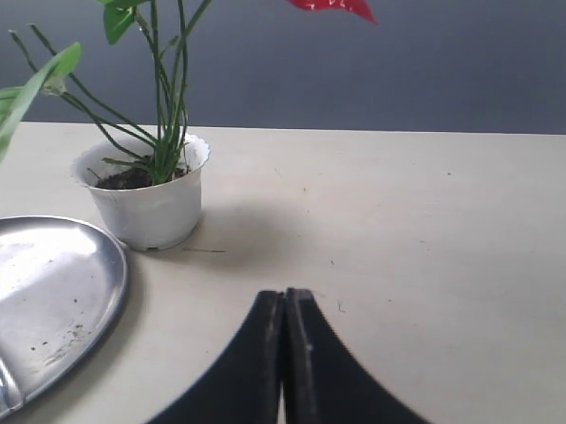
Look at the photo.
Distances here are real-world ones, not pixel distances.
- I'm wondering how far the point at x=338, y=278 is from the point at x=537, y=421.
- about 176 millimeters
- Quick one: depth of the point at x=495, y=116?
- about 871 millimeters
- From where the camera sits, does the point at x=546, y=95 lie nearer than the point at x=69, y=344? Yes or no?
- no
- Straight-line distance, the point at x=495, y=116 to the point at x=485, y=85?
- about 63 millimeters
